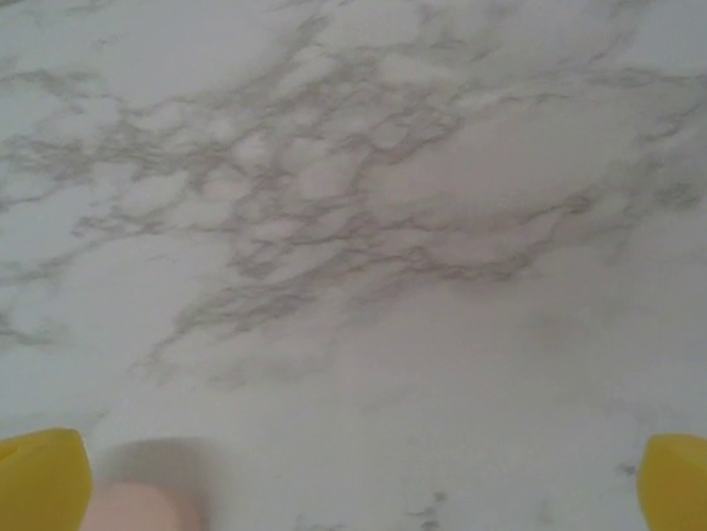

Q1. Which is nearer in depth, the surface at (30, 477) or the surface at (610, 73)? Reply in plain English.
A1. The surface at (30, 477) is nearer the lens.

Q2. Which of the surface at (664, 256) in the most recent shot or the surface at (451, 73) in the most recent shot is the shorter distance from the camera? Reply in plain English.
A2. The surface at (664, 256) in the most recent shot.

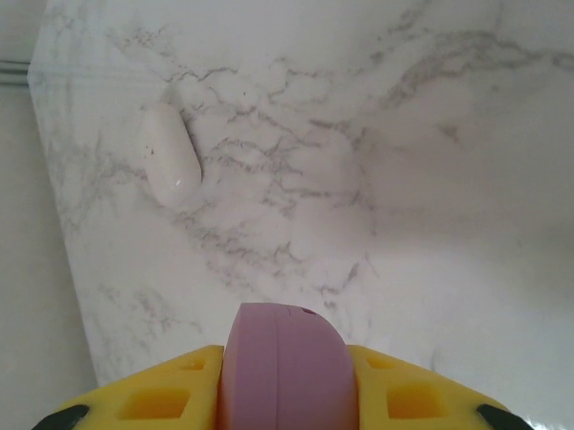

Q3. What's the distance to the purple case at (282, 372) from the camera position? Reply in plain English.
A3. I'd say 6.9 cm.

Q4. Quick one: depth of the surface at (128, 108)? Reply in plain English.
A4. That's 29.1 cm.

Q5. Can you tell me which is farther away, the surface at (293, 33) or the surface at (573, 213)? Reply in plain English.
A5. The surface at (293, 33) sits farther back.

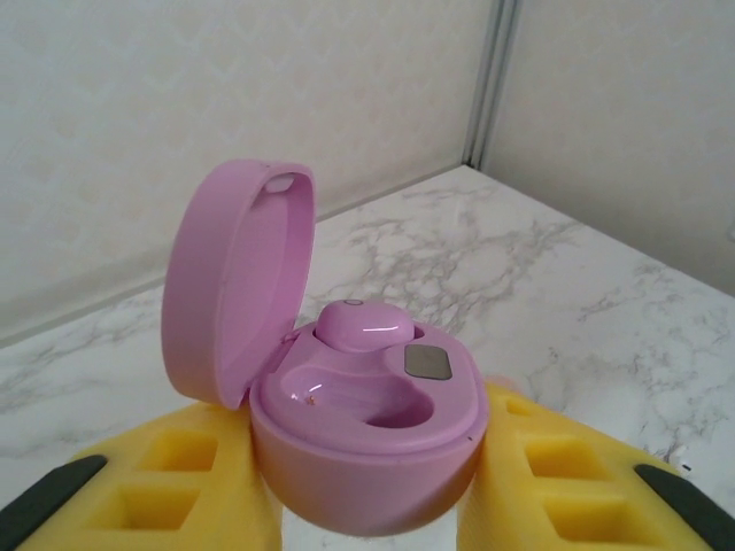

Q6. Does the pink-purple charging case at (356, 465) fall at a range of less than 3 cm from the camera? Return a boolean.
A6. False

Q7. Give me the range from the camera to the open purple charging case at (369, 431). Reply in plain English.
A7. Somewhere near 6.3 cm.

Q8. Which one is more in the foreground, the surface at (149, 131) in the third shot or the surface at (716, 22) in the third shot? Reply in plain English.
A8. Should be the surface at (149, 131) in the third shot.

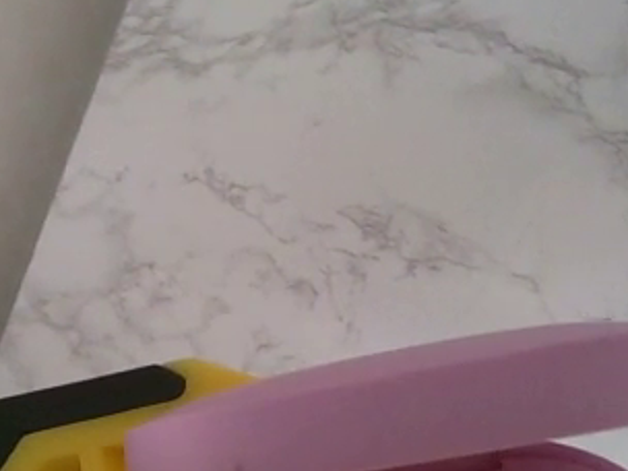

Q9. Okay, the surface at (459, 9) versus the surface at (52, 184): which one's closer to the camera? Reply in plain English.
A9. It looks like the surface at (459, 9) is nearer.

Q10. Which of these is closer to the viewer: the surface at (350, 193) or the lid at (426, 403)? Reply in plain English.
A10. The lid at (426, 403).

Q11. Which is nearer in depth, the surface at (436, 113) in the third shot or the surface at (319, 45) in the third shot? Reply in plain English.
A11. It looks like the surface at (319, 45) in the third shot is nearer.

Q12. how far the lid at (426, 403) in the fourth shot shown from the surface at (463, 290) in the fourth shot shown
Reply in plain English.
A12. roughly 37.8 cm

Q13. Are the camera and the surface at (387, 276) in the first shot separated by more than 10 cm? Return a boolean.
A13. True

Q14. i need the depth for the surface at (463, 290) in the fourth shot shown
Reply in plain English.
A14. Somewhere near 43.9 cm.

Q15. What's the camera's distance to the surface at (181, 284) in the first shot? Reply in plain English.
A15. Roughly 27.0 cm from the viewpoint.

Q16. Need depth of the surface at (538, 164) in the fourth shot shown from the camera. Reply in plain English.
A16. Somewhere near 44.2 cm.

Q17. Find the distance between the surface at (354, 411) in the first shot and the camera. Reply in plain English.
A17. That's 22.7 cm.

